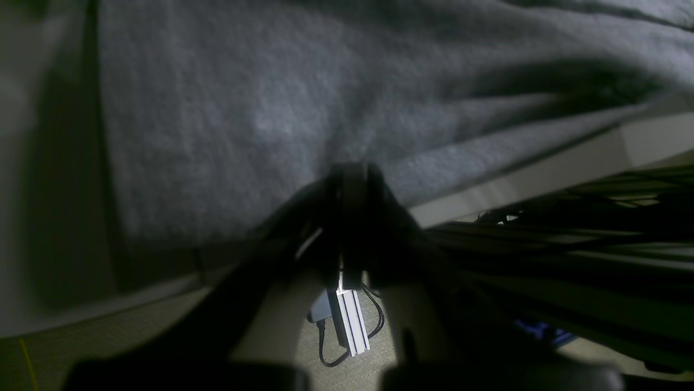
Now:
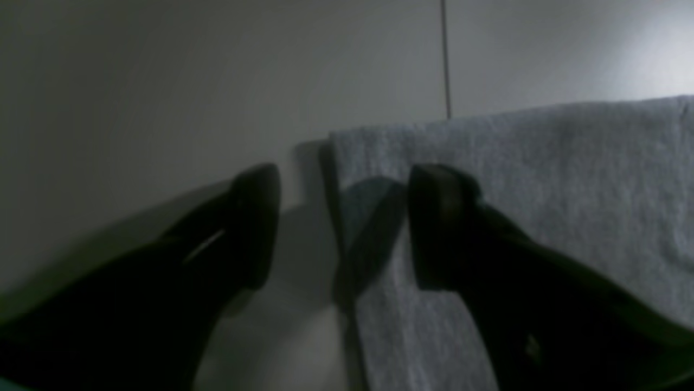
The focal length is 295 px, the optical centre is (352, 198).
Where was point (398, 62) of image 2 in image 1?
out of view
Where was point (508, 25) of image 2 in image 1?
out of view
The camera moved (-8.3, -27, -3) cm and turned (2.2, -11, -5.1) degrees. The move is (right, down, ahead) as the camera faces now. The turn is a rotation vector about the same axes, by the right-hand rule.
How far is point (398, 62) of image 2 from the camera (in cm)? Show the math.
Same point in image 1: out of view, so can't triangulate
Estimated depth: about 12.1 cm
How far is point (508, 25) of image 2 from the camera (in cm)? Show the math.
Same point in image 1: out of view, so can't triangulate
Estimated depth: about 12.5 cm
